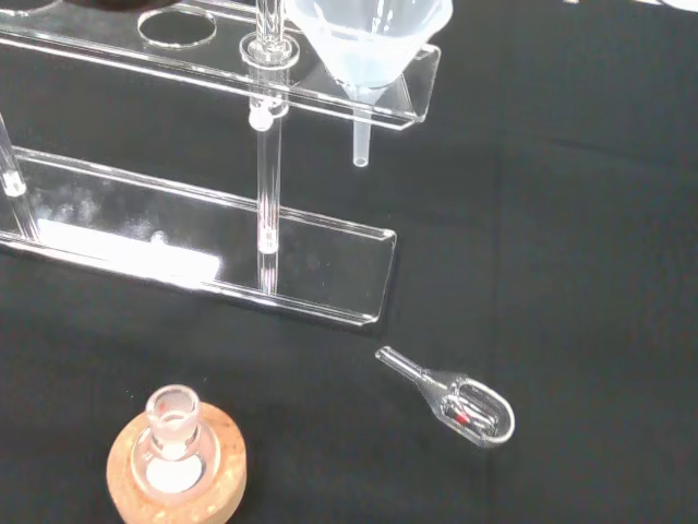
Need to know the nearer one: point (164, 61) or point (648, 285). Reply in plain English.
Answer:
Point (164, 61) is nearer the lens.
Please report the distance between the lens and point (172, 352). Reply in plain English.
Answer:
47.1 cm, roughly.
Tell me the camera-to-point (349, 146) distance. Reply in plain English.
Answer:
Estimated at 63.5 cm.
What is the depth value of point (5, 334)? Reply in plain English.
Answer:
Approximately 46.6 cm.
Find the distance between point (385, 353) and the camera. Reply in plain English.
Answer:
48.7 cm.
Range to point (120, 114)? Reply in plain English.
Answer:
Roughly 62.7 cm.
